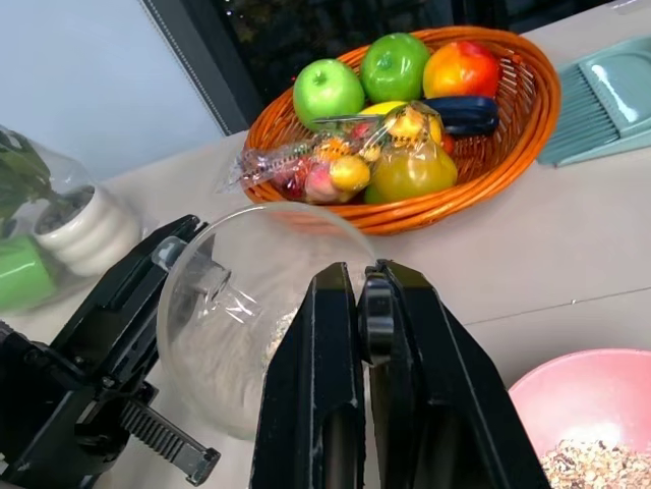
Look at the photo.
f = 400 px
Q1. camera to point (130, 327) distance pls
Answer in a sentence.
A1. Seen from the camera, point (130, 327) lies at a depth of 15.1 centimeters.

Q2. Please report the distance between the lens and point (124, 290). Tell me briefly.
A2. The distance between the lens and point (124, 290) is 15.3 centimeters.

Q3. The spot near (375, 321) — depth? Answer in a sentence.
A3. Seen from the camera, the spot near (375, 321) lies at a depth of 6.9 centimeters.

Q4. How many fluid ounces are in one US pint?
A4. 16 fluid ounces

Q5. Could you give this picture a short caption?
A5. Robot grippers near a fruit basket

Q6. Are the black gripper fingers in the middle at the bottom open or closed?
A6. Closed, or nearly so

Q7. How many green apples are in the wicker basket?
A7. There are two green apples in the basket.

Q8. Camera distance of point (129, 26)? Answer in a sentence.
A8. The distance between the camera and point (129, 26) comes out to 62.5 centimeters.

